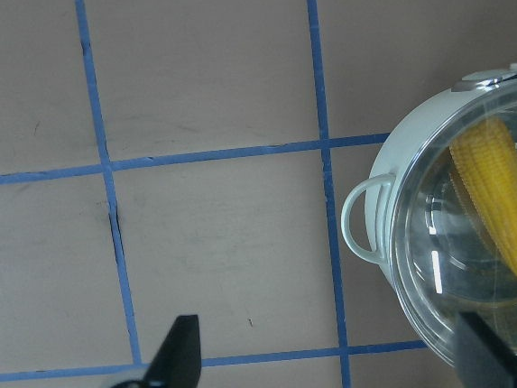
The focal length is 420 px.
The gap between the jaw tips and the corn @ [492, 171] is about 25.7 cm.
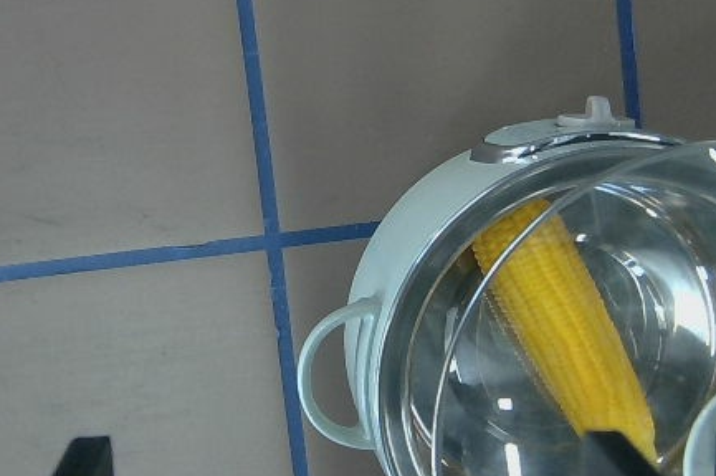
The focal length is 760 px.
The gap between the jaw tips and the corn is about 27.5 cm.
